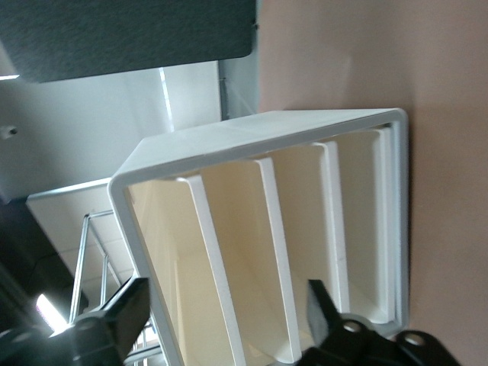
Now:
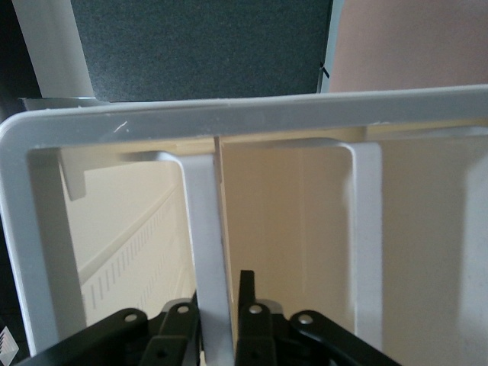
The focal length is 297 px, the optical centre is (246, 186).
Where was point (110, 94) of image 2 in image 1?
[38, 74]
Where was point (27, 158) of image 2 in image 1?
[122, 191]
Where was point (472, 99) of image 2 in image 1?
[307, 134]
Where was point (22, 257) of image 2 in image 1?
[127, 233]
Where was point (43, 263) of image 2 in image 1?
[135, 234]
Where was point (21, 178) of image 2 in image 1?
[121, 200]
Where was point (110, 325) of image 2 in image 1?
on the gripper
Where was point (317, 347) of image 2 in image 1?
on the gripper
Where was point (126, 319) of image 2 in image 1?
on the gripper
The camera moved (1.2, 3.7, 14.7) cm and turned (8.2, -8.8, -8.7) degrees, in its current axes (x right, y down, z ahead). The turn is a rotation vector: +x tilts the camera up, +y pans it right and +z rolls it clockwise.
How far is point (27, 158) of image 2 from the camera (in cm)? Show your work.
In image 1: (122, 191)
Lens distortion: small
Without the rotation = (122, 191) rotated by (-8.2, 8.8, 8.7) degrees = (169, 218)
Shift in x = 169 - 27 = 142 px
Pixels from centre = 169 - 246 = -77 px
Depth = (focal length * move right - pixels from centre * move ahead) / shift = (297 * 1.2 - (-77) * 14.7) / 142 = (356.4 - (-1131.9)) / 142 = 1488.3 / 142 = 10.5 cm
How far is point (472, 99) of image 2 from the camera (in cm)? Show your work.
In image 1: (307, 134)
Lens distortion: small
Without the rotation = (307, 134) rotated by (-8.2, 8.8, 8.7) degrees = (360, 189)
Shift in x = 360 - 472 = -112 px
Pixels from centre = 360 - 246 = 114 px
Depth = (focal length * move right - pixels from centre * move ahead) / shift = (297 * 1.2 - 114 * 14.7) / (-112) = (356.4 - 1675.8) / (-112) = -1319.4 / (-112) = 11.8 cm
